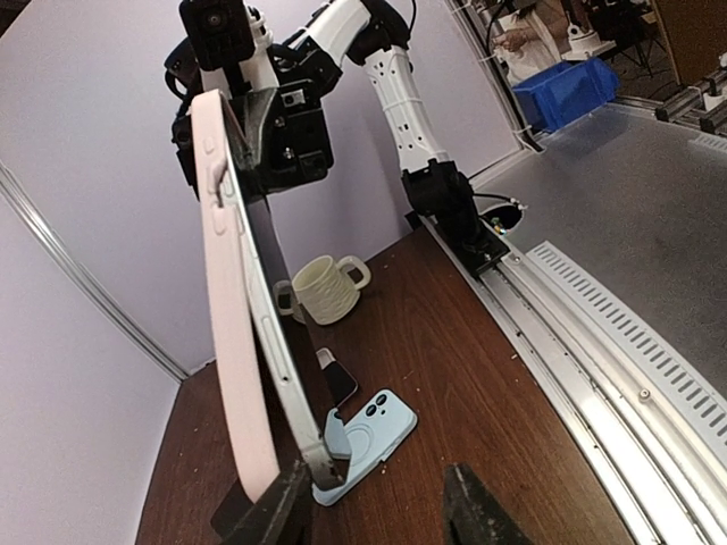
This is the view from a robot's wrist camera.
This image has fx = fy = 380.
Prompt: To make the centring error on the pale pink phone case at (233, 329) worse, should the camera be rotated right or left?
Response: right

Prompt: Would the pale pink phone case at (233, 329) appear on the left or right if this photo were shown unmirrored?
Response: left

